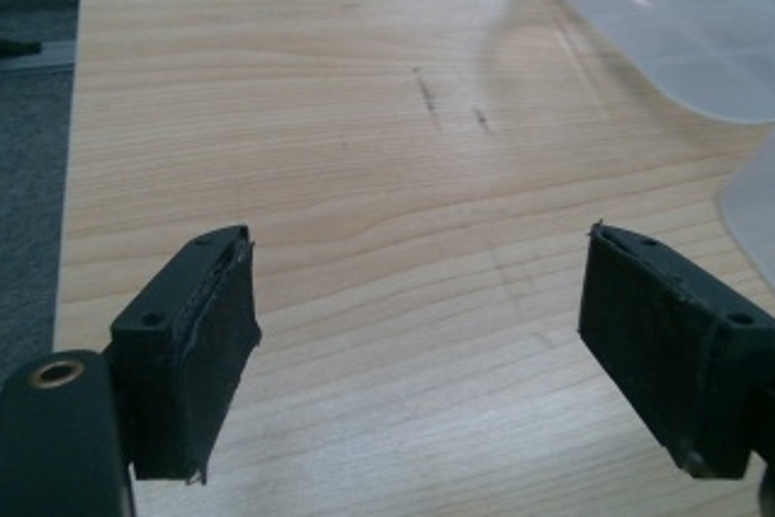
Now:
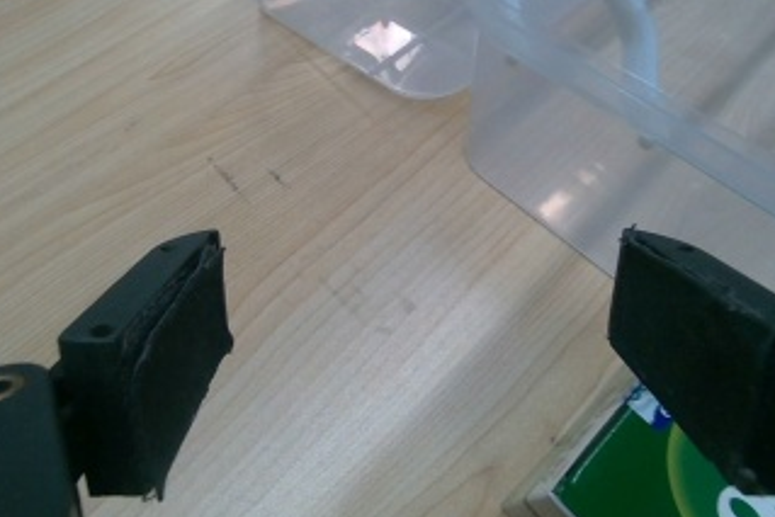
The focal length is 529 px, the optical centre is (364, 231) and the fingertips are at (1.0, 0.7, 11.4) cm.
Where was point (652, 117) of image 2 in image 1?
out of view
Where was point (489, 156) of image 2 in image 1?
[749, 216]
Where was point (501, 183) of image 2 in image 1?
[756, 252]
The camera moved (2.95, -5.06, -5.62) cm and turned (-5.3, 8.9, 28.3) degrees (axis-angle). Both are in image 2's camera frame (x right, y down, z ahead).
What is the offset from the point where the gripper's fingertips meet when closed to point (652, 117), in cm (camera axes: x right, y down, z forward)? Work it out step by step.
Same point in image 1: out of view, so can't triangulate
Estimated depth ≈ 17.2 cm
Right of the camera = (x - centre x) * depth / focal length = (652 - 364) * 17.2 / 529 = 9.4 cm
Down from the camera = (y - centre y) * depth / focal length = (117 - 231) * 17.2 / 529 = -3.7 cm
Offset = (right, down, depth) - fingertips = (9.4, -3.7, 17.2) - (1.0, 0.7, 11.4) = (8.4, -4.4, 5.8) cm
Between the fingers? no
